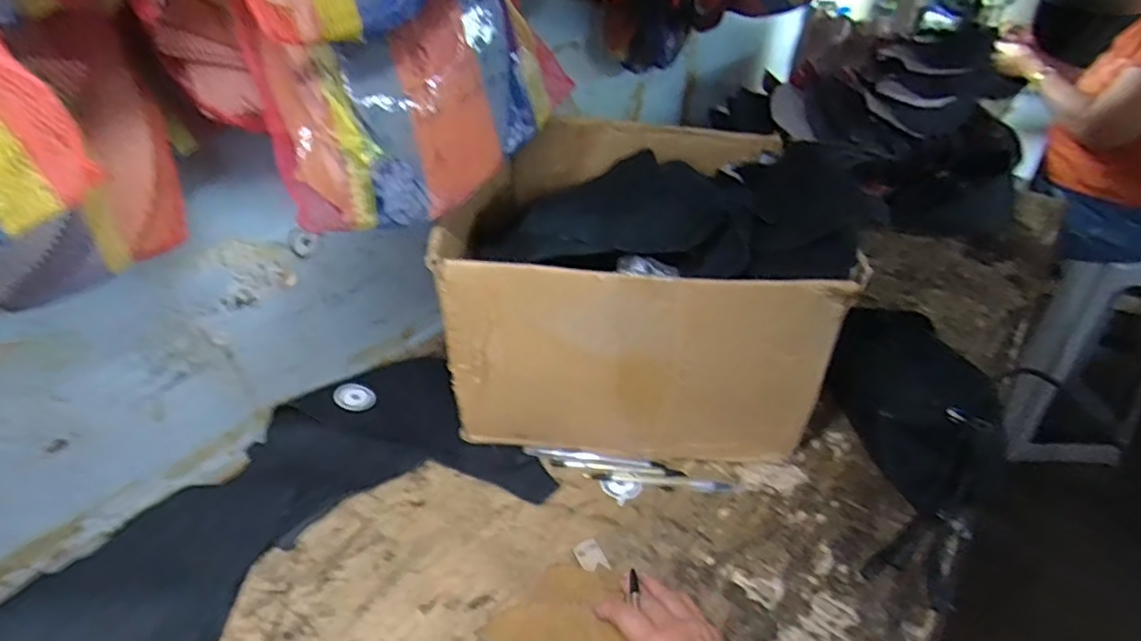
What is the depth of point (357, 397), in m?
0.716
